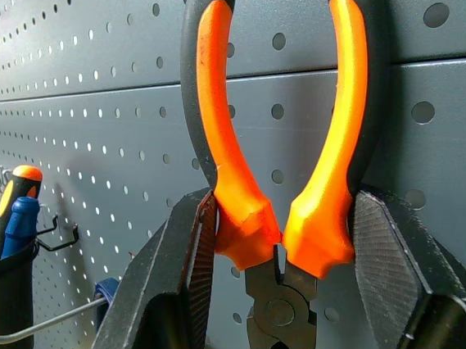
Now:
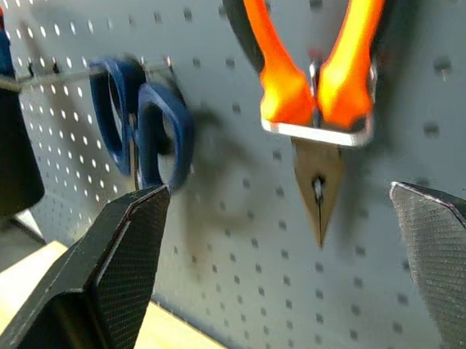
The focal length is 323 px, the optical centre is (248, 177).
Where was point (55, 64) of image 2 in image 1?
[75, 229]
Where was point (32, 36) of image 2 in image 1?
[63, 197]
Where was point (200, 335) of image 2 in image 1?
out of view
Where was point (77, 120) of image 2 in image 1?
[84, 282]
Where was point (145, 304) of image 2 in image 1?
on the gripper
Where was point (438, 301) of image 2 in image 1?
on the gripper
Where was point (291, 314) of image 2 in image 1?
out of view
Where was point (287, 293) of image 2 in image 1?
out of view
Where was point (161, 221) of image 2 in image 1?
on the gripper
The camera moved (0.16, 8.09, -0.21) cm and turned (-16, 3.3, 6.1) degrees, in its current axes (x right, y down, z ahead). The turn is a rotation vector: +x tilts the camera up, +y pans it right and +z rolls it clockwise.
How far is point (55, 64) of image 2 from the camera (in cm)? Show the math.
Same point in image 1: (75, 229)
Lens distortion: small
Without the rotation = (75, 229) rotated by (16, -3.3, -6.1) degrees = (55, 158)
Shift in y = 158 − 64 = 94 px
Pixels from centre = 158 − 177 = -19 px
Depth = (focal length × move down − pixels from centre × move ahead) ÷ shift = (323 × 8.09 − (-19) × (-0.21)) ÷ 94 = (2613.07 − 3.99) ÷ 94 = 2609.08 ÷ 94 = 27.8 cm
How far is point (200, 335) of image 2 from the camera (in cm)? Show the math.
Same point in image 1: out of view, so can't triangulate
Depth ≈ 32.8 cm
